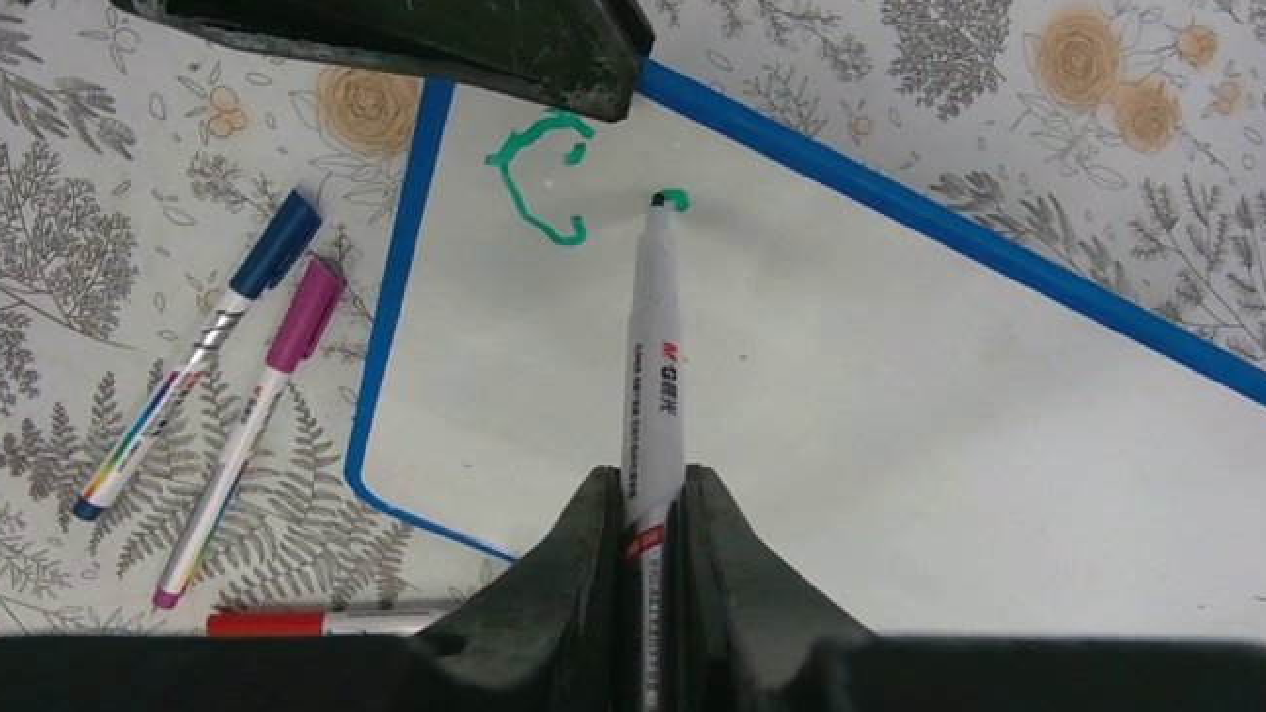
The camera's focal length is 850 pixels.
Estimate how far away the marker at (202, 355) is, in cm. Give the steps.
Actual size ≈ 13.8 cm
Edges: (90, 518), (308, 204)
Apparent size = √((308 − 90)² + (518 − 204)²) = 382 px
Distance = focal length × actual size ÷ apparent size = 850 × 13.8 ÷ 382 = 30.7 cm
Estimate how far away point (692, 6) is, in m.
0.326
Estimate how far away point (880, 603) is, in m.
0.297
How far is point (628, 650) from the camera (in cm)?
10.6
